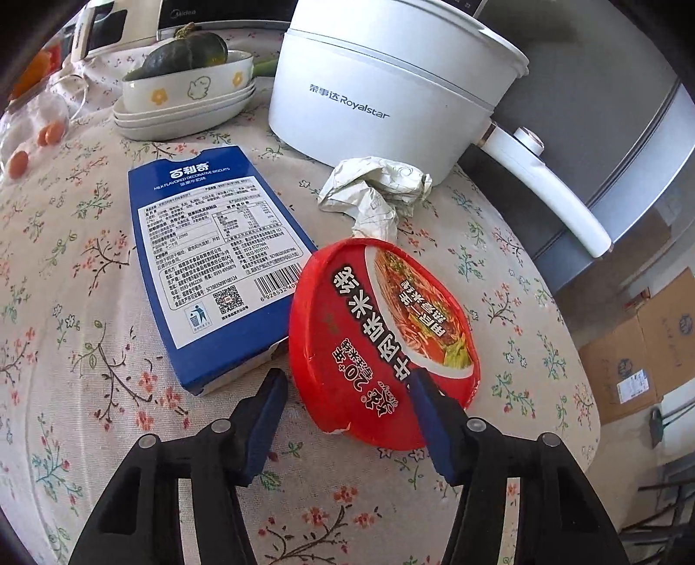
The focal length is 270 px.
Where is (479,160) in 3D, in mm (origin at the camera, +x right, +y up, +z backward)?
(269, 300, -445)

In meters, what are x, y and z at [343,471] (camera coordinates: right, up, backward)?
(-0.003, -0.078, -0.109)

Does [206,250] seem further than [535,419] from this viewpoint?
No

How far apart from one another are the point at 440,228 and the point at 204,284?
20.3 cm

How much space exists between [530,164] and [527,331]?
0.163m

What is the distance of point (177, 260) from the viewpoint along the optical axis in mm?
107

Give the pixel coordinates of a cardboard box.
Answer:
[643,348]

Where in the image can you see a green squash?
(182, 56)

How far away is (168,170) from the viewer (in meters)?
0.131

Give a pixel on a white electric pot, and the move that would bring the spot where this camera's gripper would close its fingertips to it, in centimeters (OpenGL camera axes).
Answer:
(391, 87), offset (2.8, 18.7, -0.8)

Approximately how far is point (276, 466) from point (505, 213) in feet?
1.657

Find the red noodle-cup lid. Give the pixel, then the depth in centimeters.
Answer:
(382,330), 13.1 centimeters

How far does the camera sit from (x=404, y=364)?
133mm

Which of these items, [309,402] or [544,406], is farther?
[544,406]

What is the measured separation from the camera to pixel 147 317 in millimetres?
113

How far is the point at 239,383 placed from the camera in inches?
4.54

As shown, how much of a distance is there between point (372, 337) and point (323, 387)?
38 millimetres

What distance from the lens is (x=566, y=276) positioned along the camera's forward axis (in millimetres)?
303

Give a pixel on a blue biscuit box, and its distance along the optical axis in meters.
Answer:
(209, 270), 0.111 meters

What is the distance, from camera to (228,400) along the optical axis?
110mm

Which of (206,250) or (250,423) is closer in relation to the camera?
(250,423)

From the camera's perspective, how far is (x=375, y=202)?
16.6cm
